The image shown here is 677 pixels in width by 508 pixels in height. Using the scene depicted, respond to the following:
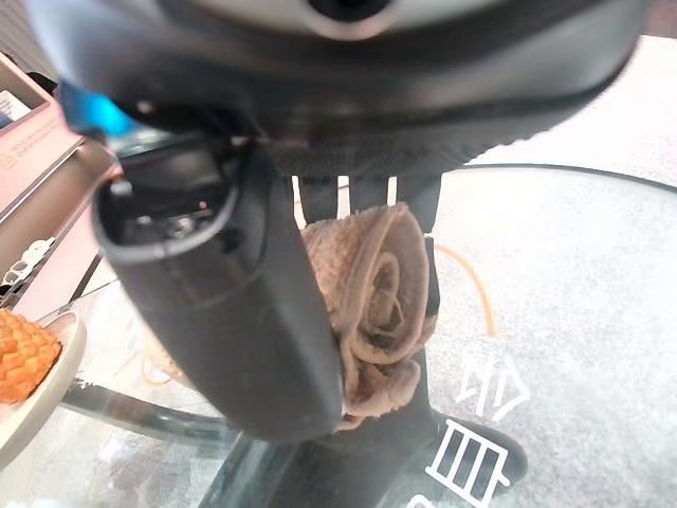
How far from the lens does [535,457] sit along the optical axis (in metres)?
0.112

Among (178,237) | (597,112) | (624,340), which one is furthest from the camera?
(597,112)

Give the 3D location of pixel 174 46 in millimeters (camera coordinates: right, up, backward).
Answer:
(-21, 28, -40)

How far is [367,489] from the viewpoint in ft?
0.397

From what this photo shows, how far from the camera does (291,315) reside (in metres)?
0.058

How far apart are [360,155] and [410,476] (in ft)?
0.381

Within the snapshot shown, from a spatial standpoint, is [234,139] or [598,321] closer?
[234,139]

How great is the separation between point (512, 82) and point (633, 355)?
17.7cm

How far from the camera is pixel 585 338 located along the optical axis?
169 mm

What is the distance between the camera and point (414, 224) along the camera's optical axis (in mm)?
82

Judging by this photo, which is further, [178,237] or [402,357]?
[402,357]

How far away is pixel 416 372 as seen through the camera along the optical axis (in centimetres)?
8.5

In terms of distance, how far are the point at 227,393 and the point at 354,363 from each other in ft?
0.099

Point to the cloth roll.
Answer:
(377, 295)

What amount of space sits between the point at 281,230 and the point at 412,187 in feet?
0.187

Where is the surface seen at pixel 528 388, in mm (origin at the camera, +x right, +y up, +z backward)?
(77, -51, -129)

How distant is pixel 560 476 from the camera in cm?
10.9

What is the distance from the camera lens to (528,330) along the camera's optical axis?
16.3 centimetres
